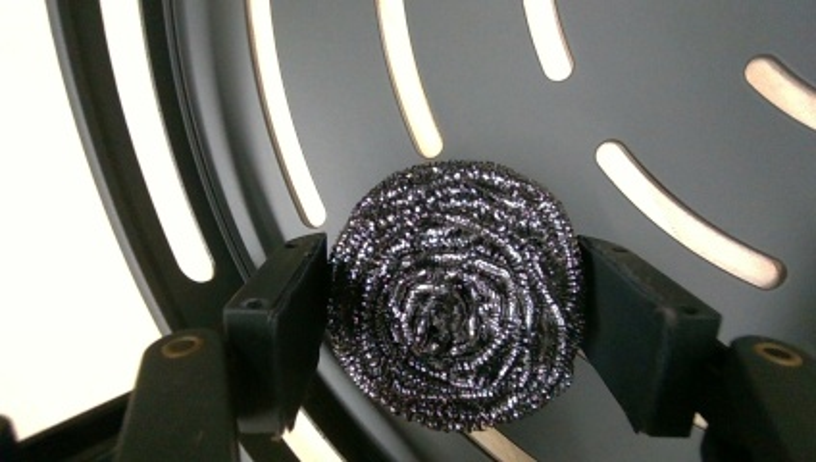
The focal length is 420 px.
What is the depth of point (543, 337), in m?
0.072
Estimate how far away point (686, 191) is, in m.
0.110
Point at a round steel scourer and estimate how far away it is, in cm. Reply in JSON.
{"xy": [457, 320], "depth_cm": 7.1}
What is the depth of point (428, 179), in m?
0.079
